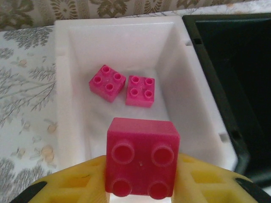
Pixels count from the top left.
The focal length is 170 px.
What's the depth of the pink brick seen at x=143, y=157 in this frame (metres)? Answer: 0.071
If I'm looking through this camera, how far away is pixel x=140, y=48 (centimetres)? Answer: 18.4
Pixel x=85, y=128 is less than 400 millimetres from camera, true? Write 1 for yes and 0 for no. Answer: 1
